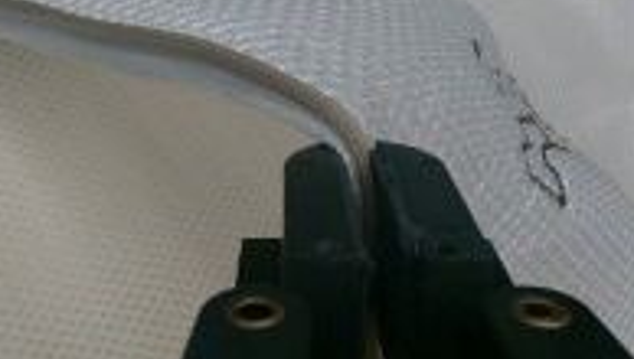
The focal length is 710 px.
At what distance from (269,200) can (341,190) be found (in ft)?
0.594

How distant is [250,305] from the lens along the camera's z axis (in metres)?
0.074

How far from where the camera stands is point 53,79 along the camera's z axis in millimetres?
269

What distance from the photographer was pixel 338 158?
0.374 ft

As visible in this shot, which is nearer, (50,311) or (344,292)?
(344,292)

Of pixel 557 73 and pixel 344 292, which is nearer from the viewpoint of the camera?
pixel 344 292

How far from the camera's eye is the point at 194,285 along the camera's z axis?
9.83 inches

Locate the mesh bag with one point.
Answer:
(99, 207)

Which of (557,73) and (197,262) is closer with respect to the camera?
(197,262)

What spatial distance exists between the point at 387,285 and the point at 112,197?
0.187 metres

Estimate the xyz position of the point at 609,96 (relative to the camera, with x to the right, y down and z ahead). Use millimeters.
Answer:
(148, -42, 361)

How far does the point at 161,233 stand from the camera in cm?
25.5

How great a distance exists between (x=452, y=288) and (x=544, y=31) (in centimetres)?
32.3

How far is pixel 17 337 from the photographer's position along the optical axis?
0.732 feet

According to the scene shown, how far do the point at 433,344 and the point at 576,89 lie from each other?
30.9cm

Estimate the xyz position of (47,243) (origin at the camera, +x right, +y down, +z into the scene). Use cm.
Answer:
(-9.2, 2.2, 24.0)

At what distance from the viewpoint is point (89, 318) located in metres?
0.233

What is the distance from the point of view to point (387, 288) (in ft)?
0.290
